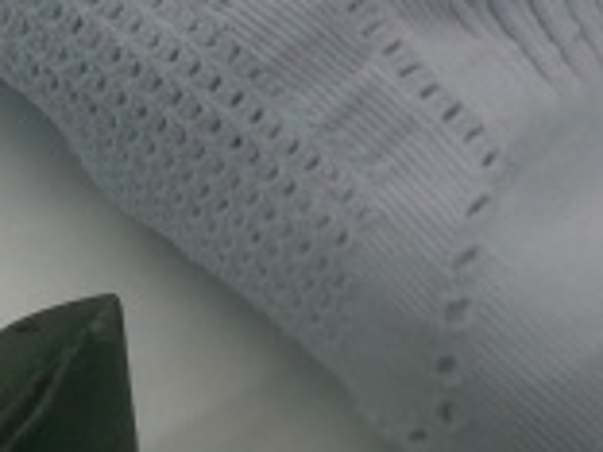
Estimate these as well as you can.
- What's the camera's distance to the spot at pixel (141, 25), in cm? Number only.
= 10
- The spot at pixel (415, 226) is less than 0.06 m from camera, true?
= no
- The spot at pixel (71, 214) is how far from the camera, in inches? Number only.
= 6
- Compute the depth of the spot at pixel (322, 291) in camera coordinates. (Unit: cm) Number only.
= 10
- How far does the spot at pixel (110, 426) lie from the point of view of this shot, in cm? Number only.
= 9
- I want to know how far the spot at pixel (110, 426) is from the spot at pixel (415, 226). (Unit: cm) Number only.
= 4
